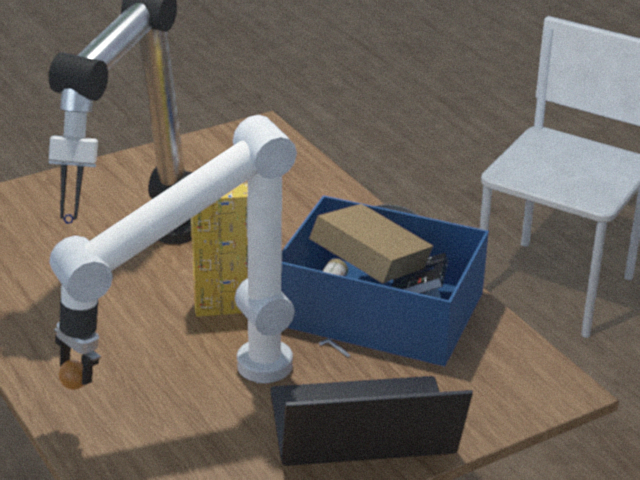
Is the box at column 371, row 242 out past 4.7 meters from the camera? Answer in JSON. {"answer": false}
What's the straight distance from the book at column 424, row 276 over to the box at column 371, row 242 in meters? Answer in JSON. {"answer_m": 0.16}
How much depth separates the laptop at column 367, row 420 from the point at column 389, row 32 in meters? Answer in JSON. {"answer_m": 3.72}
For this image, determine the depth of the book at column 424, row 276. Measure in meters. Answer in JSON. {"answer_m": 3.18}
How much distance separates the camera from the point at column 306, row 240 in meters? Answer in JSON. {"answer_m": 3.30}
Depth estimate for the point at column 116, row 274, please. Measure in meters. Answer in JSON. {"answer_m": 3.38}
